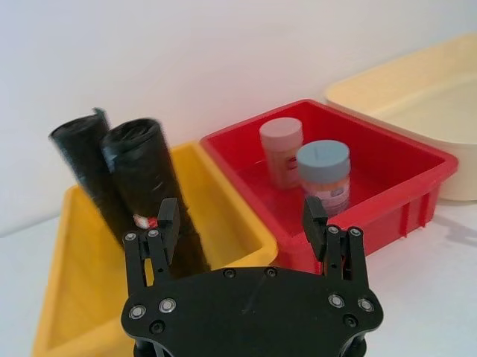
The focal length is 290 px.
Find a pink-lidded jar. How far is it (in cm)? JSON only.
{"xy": [282, 149], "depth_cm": 37.9}
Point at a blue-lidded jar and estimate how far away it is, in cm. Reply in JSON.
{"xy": [324, 175], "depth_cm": 30.6}
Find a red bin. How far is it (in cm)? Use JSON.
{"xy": [395, 159], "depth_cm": 35.1}
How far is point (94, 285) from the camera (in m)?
0.309
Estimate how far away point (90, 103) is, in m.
0.407
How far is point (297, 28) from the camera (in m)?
0.483
